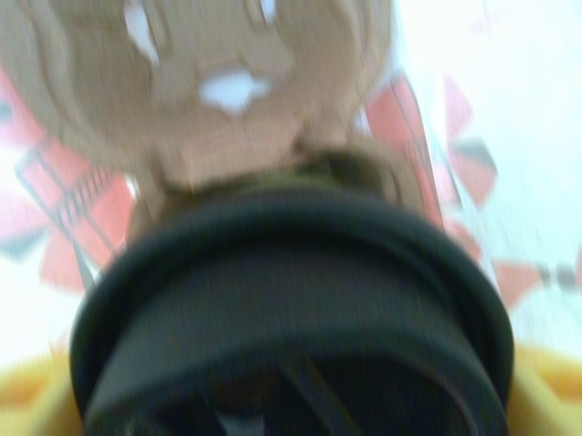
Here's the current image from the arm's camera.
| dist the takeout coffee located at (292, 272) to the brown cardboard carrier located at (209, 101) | 9 centimeters |
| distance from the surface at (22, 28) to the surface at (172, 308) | 8 centimeters |
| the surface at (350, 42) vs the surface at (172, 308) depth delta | 4 centimeters |
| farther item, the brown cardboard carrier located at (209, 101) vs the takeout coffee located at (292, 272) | the brown cardboard carrier |
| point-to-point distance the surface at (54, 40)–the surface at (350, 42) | 8 centimeters |
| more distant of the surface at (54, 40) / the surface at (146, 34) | the surface at (146, 34) |
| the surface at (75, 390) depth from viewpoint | 7 centimeters |
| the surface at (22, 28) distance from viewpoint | 9 centimeters |
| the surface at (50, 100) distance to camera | 9 centimeters |
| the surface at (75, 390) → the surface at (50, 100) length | 7 centimeters |
